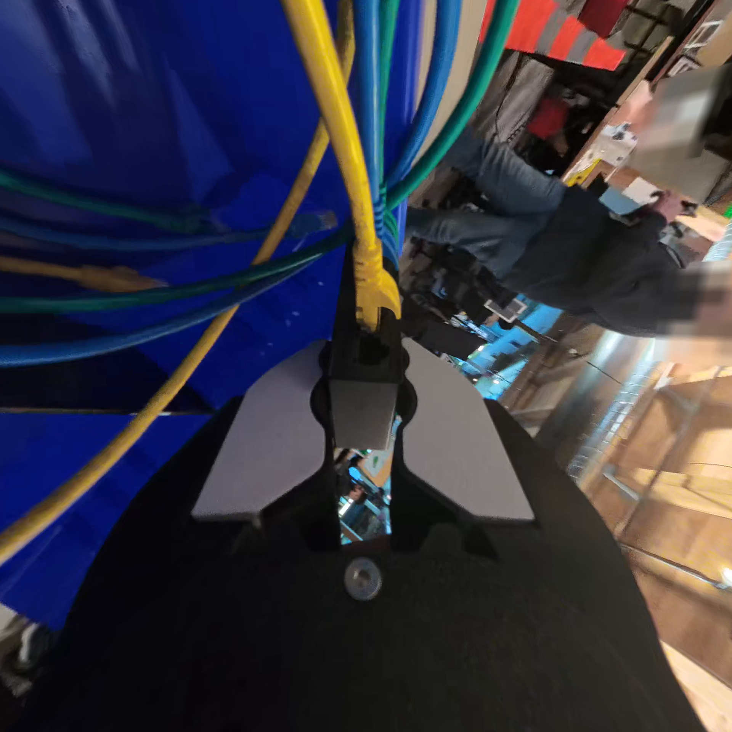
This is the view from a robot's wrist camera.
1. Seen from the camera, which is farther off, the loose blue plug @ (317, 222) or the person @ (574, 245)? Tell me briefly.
That would be the person.
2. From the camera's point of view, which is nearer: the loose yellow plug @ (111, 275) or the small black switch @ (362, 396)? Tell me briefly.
The small black switch is the nearer one.
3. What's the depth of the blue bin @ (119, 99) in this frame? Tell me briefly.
0.119 m or so.
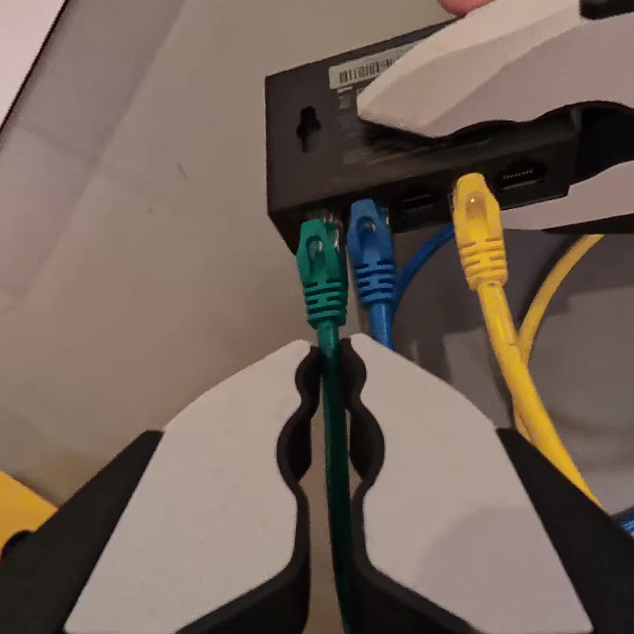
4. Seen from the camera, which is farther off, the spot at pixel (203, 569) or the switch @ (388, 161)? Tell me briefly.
That would be the switch @ (388, 161).
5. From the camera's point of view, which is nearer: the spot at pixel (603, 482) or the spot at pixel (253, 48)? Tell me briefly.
The spot at pixel (603, 482) is the nearer one.
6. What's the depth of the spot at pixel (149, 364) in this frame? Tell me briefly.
0.272 m or so.
